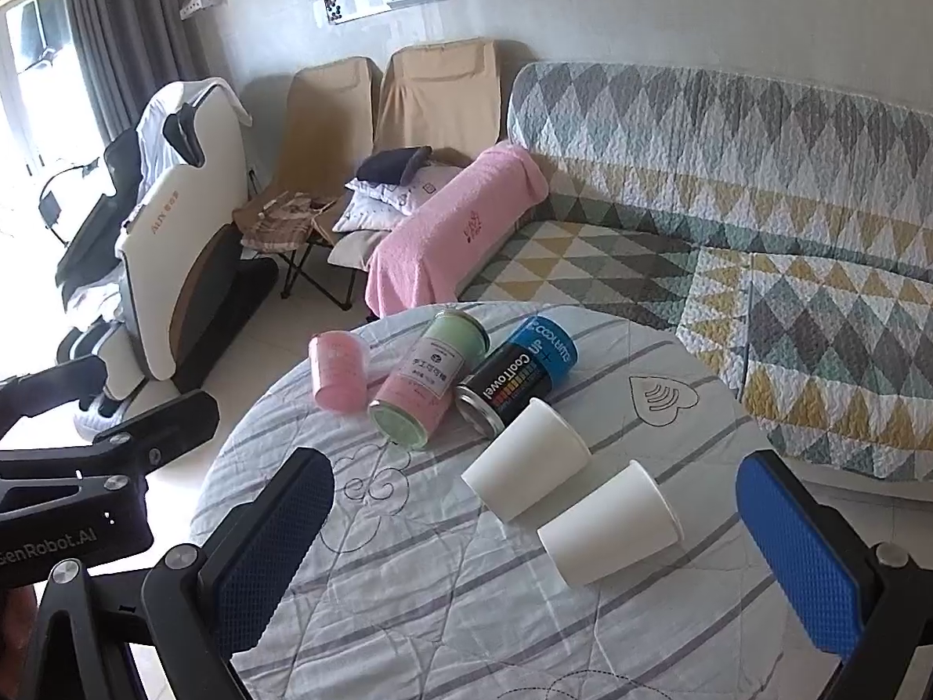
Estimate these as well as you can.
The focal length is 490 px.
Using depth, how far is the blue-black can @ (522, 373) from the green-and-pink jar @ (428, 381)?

86 mm

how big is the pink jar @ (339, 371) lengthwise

88 mm

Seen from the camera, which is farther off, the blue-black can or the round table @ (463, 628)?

the blue-black can

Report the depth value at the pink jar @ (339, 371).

463 mm

